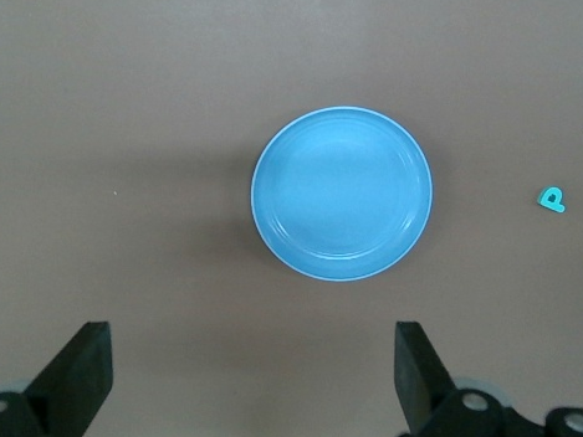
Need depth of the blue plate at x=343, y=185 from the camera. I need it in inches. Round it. 21 in or so.
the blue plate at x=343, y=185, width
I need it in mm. Around 196 mm, I'd say.
